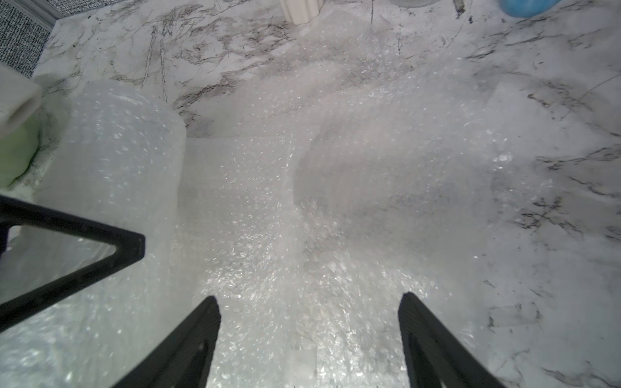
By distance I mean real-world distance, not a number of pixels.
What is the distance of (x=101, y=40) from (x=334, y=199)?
0.600 meters

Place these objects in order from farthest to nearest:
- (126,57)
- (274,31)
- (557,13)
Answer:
(126,57), (274,31), (557,13)

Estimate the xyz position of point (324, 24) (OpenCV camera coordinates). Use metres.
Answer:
(0.033, -0.219, 0.312)

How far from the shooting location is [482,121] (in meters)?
0.219

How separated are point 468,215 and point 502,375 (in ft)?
0.379

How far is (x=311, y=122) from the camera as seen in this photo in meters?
0.273

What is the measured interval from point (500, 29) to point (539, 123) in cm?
11.2

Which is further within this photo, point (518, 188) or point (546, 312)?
point (518, 188)

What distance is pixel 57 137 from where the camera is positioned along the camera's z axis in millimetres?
406

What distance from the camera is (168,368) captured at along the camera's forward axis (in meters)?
0.065

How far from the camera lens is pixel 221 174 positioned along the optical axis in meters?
0.288

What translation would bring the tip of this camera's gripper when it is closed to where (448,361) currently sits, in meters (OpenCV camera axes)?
(0.043, -0.003, -0.031)

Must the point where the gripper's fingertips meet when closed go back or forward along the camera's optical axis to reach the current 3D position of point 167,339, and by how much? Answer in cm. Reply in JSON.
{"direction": "back", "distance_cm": 2.3}

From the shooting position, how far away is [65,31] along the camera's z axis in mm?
518

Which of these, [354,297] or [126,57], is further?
[126,57]

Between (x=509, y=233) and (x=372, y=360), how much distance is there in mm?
158

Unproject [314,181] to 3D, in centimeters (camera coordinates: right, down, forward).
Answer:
(1.5, -0.8, 24.9)

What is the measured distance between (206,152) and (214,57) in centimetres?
16.3

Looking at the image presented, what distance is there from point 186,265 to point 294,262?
0.137m

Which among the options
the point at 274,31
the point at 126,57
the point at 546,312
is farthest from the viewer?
the point at 126,57

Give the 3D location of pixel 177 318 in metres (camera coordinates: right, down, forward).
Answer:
(-0.142, 0.139, 0.248)

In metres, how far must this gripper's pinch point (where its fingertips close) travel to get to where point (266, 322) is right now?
0.152

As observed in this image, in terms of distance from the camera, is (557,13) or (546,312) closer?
(546,312)

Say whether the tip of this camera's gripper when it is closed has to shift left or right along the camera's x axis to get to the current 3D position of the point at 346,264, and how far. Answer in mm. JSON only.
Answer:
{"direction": "right", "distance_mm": 44}

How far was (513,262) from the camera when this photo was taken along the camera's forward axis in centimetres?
18.3

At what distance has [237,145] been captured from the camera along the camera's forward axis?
11.59 inches

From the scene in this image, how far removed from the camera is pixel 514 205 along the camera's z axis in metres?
0.193
